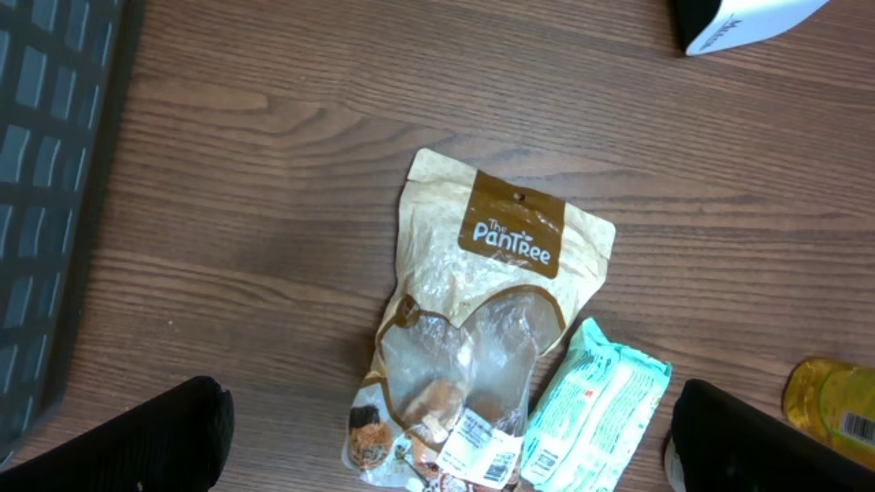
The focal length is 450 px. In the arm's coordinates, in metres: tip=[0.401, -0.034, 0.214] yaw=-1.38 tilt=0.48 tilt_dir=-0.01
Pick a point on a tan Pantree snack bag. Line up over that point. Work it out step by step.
Tan Pantree snack bag: at (502, 253)
Going straight down, the gripper lands at: (407, 302)
Error right in the picture ≈ 0.060 m
Error up in the picture ≈ 0.031 m
Picture right, in the arm's axes = (cos(yaw), sin(yaw)) = (cos(-1.38), sin(-1.38)) = (0.190, -0.982)
Picture up, in the arm's axes = (-sin(yaw), cos(yaw)) = (0.982, 0.190)
Move = error right × picture right + error up × picture up = 0.060 × (0.190, -0.982) + 0.031 × (0.982, 0.190) = (0.042, -0.053) m
Target = tip + move = (0.401, -0.034) + (0.042, -0.053) = (0.443, -0.087) m
Distance to move = √(0.042² + (-0.053)²) = 0.068 m
Lined up already (within 0.02 m)? 0.068 ≥ 0.02, so no
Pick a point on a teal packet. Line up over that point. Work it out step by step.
Teal packet: at (591, 417)
Going straight down, the gripper lands at: (407, 302)
Error right in the picture ≈ 0.126 m
Error up in the picture ≈ -0.080 m
Picture right, in the arm's axes = (cos(yaw), sin(yaw)) = (cos(-1.38), sin(-1.38)) = (0.190, -0.982)
Picture up, in the arm's axes = (-sin(yaw), cos(yaw)) = (0.982, 0.190)
Move = error right × picture right + error up × picture up = 0.126 × (0.190, -0.982) + (-0.080) × (0.982, 0.190) = (-0.055, -0.139) m
Target = tip + move = (0.401, -0.034) + (-0.055, -0.139) = (0.346, -0.173) m
Distance to move = √((-0.055)² + (-0.139)²) = 0.149 m
Lined up already (within 0.02 m)? 0.149 ≥ 0.02, so no
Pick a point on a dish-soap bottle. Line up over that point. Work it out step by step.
Dish-soap bottle: at (830, 384)
Going straight down, the gripper lands at: (407, 302)
Error right in the picture ≈ 0.300 m
Error up in the picture ≈ -0.061 m
Picture right, in the arm's axes = (cos(yaw), sin(yaw)) = (cos(-1.38), sin(-1.38)) = (0.190, -0.982)
Picture up, in the arm's axes = (-sin(yaw), cos(yaw)) = (0.982, 0.190)
Move = error right × picture right + error up × picture up = 0.300 × (0.190, -0.982) + (-0.061) × (0.982, 0.190) = (-0.003, -0.306) m
Target = tip + move = (0.401, -0.034) + (-0.003, -0.306) = (0.398, -0.340) m
Distance to move = √((-0.003)² + (-0.306)²) = 0.306 m
Lined up already (within 0.02 m)? 0.306 ≥ 0.02, so no
